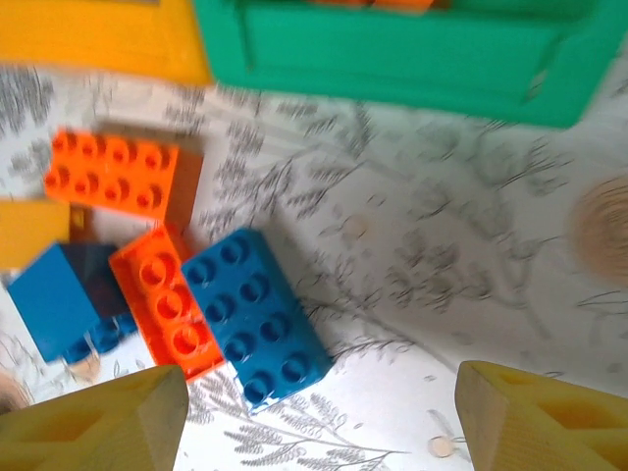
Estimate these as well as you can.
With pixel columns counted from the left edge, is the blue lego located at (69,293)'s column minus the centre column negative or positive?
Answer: Negative.
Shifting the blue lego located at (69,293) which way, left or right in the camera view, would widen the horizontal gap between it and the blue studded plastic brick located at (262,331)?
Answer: Left.
